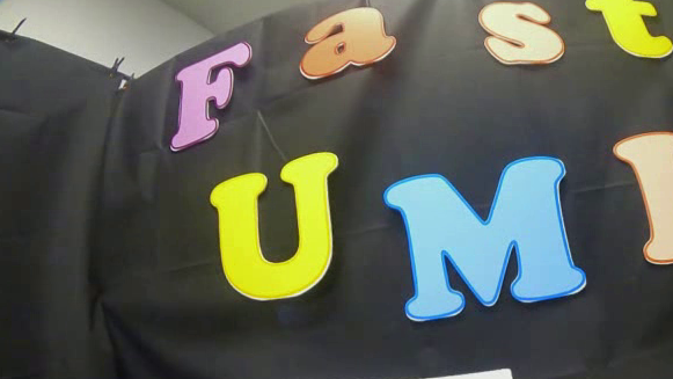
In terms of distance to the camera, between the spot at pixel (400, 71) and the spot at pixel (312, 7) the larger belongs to the spot at pixel (312, 7).
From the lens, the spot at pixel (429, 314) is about 61 cm away.
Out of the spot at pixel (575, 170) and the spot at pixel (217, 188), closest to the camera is the spot at pixel (575, 170).
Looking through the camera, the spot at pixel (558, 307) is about 52 cm away.
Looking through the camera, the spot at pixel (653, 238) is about 48 cm away.
